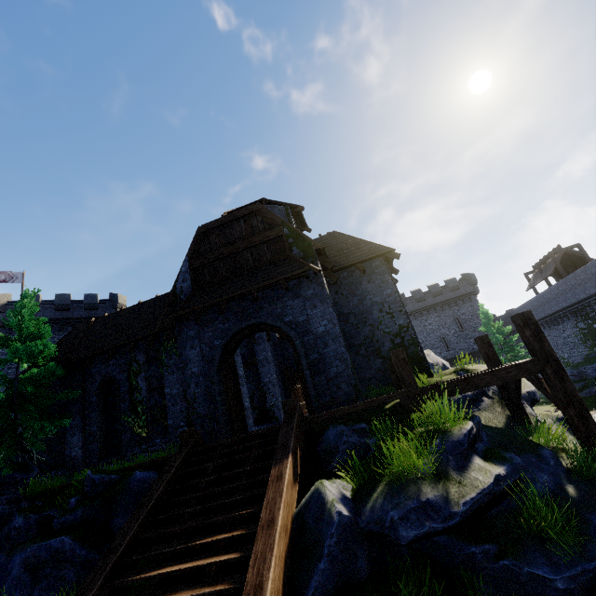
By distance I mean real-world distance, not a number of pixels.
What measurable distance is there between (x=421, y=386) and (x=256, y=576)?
8400mm

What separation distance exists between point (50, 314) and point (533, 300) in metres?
55.2

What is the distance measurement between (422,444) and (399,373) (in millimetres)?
2217

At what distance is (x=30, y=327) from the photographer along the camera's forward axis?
14.7 m

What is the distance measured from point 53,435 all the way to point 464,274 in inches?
1881

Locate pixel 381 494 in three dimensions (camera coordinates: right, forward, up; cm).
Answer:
(133, 477, -314)

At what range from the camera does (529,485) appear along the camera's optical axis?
204 inches

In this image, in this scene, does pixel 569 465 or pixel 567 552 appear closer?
pixel 567 552

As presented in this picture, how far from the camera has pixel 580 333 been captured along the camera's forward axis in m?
31.4

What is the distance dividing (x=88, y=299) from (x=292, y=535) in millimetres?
36962

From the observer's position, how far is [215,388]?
10820 mm

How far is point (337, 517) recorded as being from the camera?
4430 mm

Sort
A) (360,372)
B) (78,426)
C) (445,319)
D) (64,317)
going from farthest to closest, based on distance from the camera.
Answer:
(445,319) > (64,317) > (78,426) > (360,372)

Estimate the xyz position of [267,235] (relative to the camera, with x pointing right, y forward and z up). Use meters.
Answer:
(-1.27, 12.50, 2.64)

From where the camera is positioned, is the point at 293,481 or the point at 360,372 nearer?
the point at 293,481

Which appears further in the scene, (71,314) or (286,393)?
(71,314)

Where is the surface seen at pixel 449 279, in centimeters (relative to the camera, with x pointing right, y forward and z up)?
(2209, 4350, 265)

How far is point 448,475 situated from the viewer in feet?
15.5

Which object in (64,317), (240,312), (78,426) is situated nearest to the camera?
(240,312)

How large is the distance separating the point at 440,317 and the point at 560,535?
42522mm

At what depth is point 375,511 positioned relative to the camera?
179 inches

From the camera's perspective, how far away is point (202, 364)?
11477mm

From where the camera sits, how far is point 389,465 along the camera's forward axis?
541 centimetres
